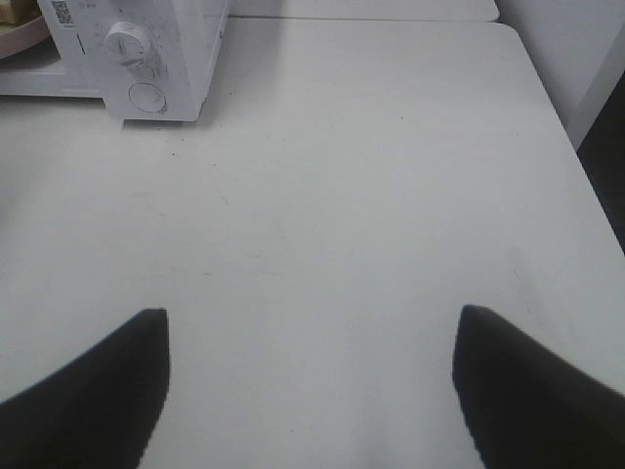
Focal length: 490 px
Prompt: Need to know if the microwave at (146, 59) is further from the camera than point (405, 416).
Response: Yes

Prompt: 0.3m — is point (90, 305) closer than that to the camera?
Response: No

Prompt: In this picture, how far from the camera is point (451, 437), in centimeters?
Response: Roughly 32.8cm

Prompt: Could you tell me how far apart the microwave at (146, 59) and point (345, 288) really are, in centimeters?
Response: Roughly 27.9cm

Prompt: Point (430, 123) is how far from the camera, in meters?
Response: Roughly 0.548m

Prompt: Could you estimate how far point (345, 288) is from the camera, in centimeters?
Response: Roughly 40.4cm

